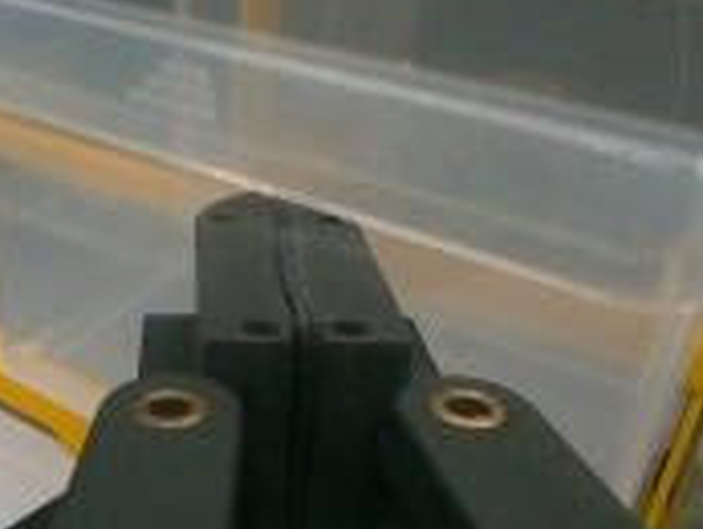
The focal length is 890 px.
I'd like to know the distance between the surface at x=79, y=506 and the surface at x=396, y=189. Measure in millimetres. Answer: About 51 millimetres apart.
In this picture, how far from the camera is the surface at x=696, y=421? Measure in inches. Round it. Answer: About 8 inches from the camera.
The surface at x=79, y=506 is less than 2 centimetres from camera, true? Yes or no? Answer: no
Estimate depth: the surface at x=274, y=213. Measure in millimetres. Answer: I'd say 118 millimetres.
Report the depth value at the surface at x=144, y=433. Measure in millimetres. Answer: I'd say 70 millimetres.
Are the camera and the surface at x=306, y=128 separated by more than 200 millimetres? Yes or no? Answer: no
